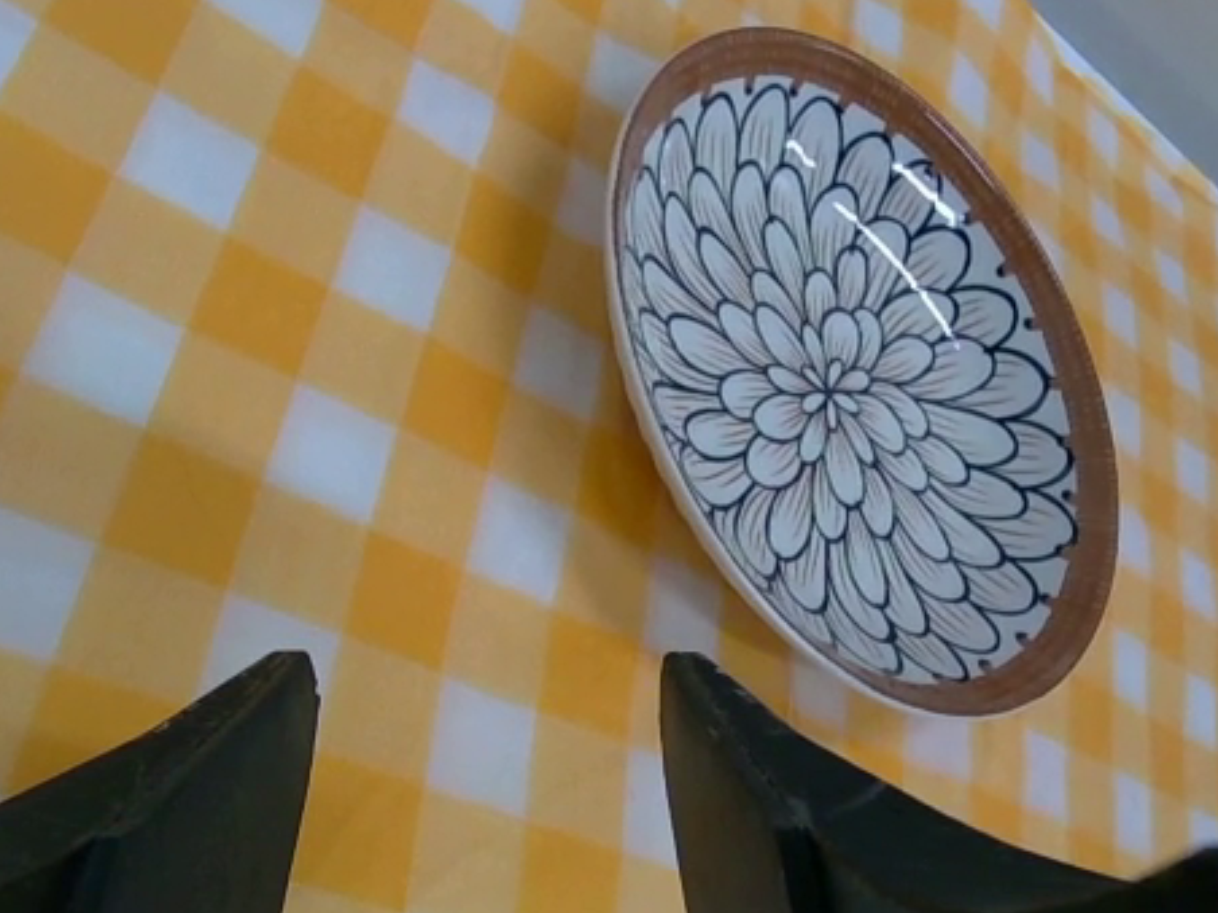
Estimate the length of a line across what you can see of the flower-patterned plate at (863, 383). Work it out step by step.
True size ≈ 19.8 cm
Edges: (696, 47), (1023, 702)
Apparent size = √((1023 - 696)² + (702 - 47)²) = 732 px
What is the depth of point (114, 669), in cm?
19.1
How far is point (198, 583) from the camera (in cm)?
20.5
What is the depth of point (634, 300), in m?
0.273
